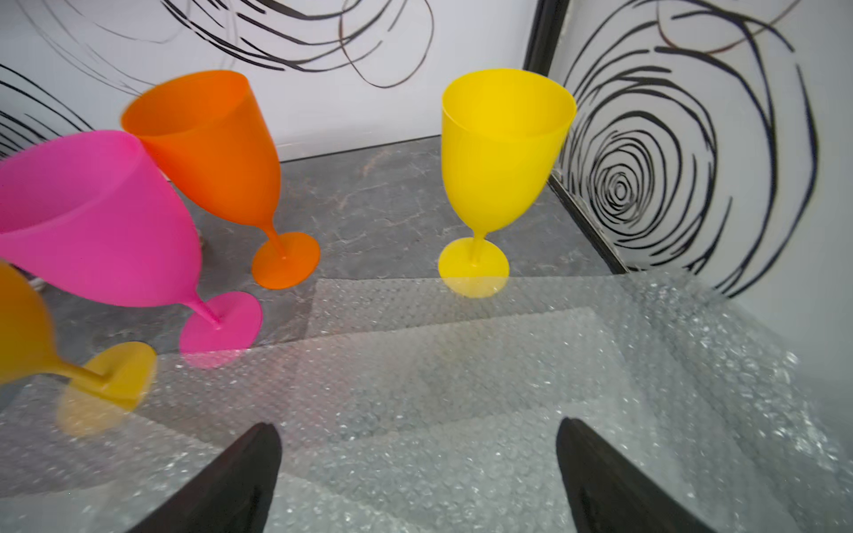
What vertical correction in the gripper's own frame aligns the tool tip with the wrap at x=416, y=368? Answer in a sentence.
The gripper should go 101 millimetres down.
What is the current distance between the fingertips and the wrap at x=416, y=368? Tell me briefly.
Estimated at 166 millimetres.
